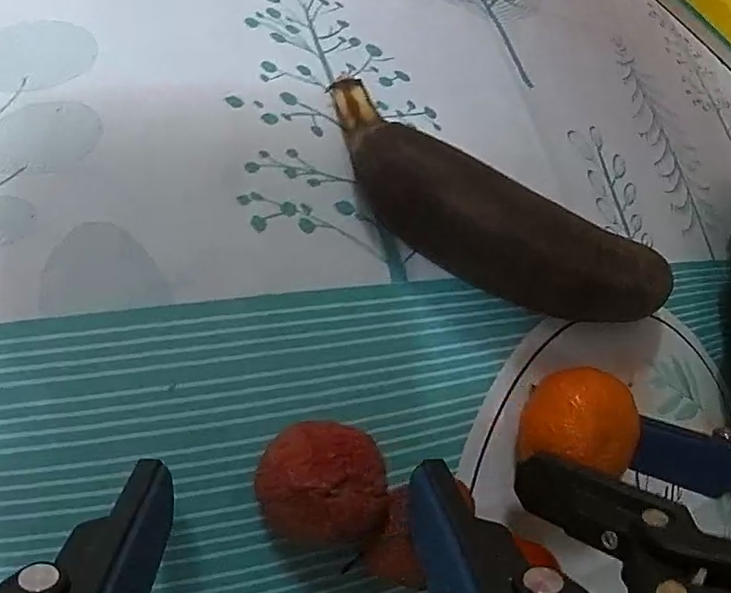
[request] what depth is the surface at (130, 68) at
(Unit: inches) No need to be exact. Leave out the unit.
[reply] 6
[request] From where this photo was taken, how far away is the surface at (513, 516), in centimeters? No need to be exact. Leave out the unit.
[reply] 16
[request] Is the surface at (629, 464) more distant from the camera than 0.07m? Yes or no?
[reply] yes
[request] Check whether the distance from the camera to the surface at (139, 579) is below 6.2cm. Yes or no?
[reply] no
